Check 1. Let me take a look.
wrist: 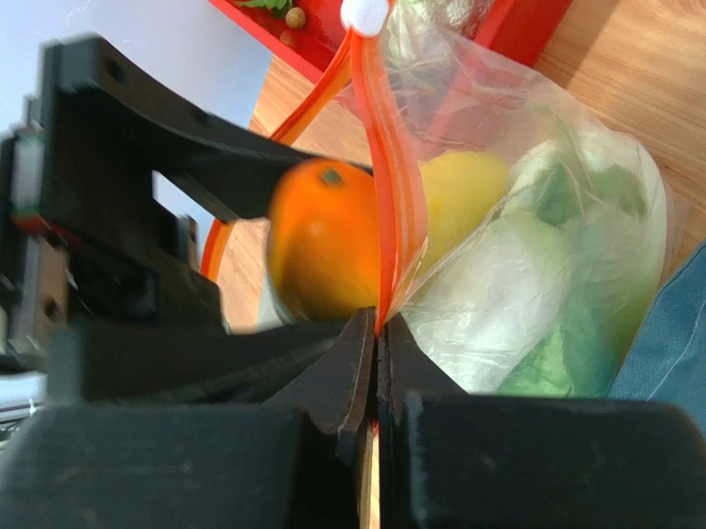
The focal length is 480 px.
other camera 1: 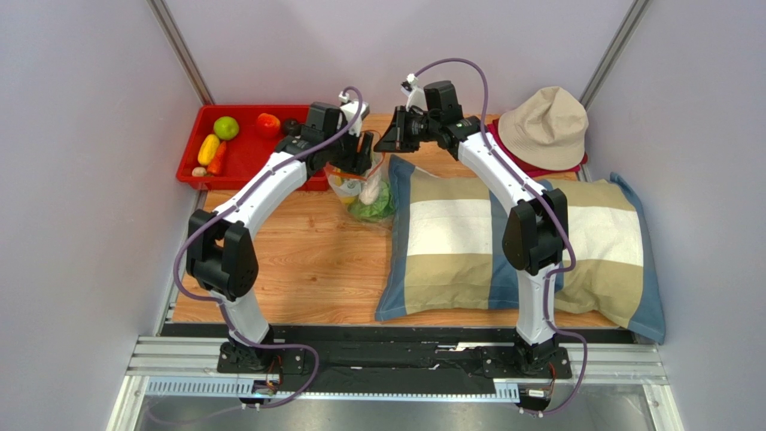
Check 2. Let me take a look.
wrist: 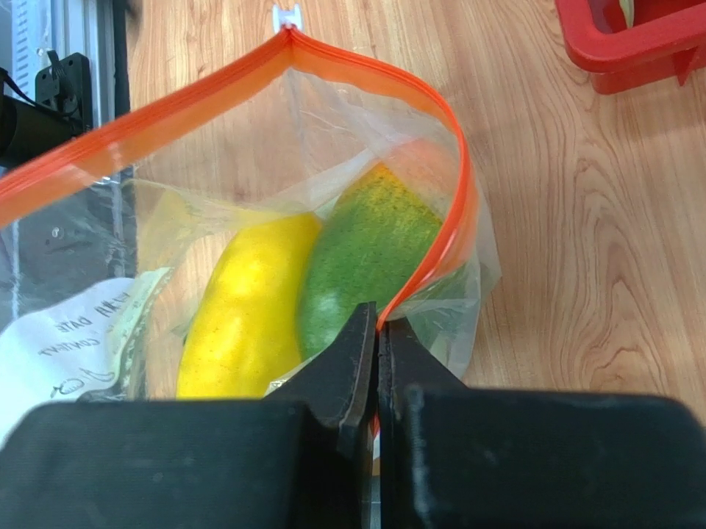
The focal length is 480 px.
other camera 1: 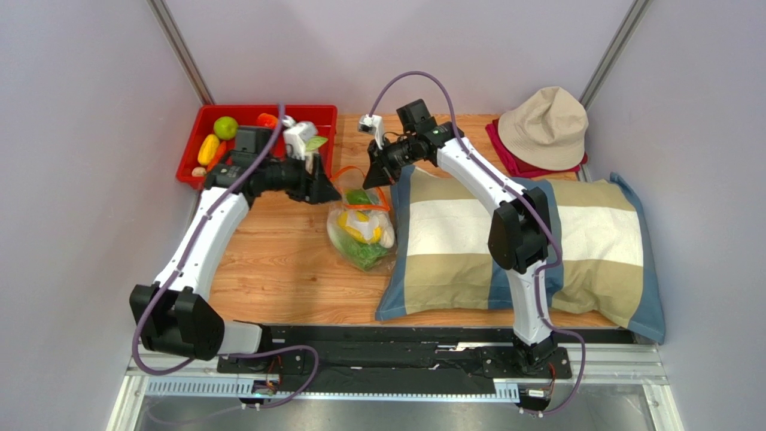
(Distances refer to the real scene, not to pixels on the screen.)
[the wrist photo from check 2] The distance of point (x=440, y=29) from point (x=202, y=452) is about 36 centimetres.
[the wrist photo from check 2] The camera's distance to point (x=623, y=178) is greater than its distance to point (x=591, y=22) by 6 centimetres.
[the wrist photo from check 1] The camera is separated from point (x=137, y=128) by 15 centimetres.
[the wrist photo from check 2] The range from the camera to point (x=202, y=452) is 3 centimetres.
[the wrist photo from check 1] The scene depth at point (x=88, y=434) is 3 centimetres.
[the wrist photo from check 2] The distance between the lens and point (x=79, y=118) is 47 centimetres.
